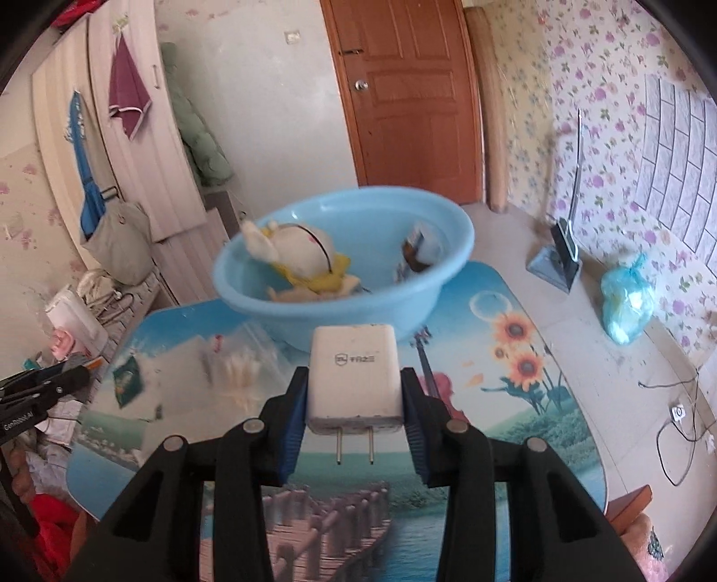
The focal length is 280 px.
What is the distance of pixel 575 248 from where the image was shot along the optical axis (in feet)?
2.869

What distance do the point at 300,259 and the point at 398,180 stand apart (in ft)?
4.929

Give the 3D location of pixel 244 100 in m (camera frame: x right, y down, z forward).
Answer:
(-0.591, -1.082, 1.089)

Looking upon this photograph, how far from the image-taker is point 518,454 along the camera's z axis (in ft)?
0.210

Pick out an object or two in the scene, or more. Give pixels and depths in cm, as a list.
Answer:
- light-blue plastic basin (369, 250): 34.6 cm
- small dark-and-white packet (419, 250): 24.8 cm
- tabletop (515, 430): 16.1 cm
- white charger (353, 376): 10.6 cm

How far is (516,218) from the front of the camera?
1.470 m

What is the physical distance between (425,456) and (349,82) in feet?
5.359

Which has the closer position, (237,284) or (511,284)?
(237,284)

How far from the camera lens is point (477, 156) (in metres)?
1.513

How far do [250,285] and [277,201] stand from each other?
4.646 feet

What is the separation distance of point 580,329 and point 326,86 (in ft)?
5.446

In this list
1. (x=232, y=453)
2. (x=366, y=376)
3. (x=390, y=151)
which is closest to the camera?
(x=232, y=453)

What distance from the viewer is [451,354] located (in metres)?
0.230

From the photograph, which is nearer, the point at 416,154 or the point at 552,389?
the point at 552,389

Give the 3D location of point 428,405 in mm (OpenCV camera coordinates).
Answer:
(25, 35, 86)

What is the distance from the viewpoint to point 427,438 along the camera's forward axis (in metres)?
0.072

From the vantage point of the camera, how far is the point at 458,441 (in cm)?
6.8

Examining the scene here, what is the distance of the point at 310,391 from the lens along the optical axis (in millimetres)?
101
